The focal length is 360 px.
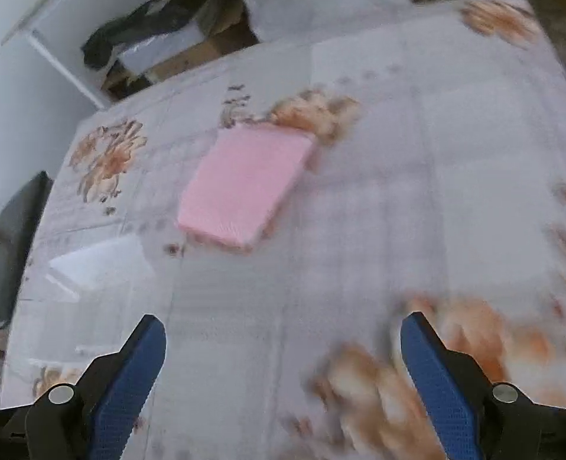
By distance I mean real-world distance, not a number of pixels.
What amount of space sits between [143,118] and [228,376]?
37.3cm

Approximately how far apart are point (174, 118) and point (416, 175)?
0.298m

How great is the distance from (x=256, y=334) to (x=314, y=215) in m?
0.083

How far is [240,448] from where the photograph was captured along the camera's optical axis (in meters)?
0.171

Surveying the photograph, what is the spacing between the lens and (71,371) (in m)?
0.261

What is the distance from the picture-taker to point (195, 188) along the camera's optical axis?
0.306 m

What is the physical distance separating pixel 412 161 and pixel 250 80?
22.1 cm

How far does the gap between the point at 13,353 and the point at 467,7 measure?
0.618 metres

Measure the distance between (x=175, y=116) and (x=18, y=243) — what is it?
2.152 ft

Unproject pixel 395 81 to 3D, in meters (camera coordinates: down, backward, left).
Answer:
(-0.119, -0.265, -0.090)

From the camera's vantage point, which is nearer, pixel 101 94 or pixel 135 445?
pixel 135 445

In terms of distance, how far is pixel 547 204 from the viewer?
0.532 feet

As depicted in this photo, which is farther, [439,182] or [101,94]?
[101,94]

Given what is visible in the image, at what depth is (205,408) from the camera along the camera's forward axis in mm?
194

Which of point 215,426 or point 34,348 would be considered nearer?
point 215,426

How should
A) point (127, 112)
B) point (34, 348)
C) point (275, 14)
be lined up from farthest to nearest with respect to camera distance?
point (275, 14) > point (127, 112) > point (34, 348)

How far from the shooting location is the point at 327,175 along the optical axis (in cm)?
24.6

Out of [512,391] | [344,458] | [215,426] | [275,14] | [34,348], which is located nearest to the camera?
[512,391]

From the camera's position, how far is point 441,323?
16.0cm

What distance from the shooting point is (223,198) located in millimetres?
282

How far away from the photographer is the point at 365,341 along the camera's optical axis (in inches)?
6.88

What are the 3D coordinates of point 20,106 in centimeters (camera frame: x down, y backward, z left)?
(-53.5, -121.9, 114.7)

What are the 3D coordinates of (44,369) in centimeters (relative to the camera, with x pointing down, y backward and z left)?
(13.6, -28.1, 23.3)
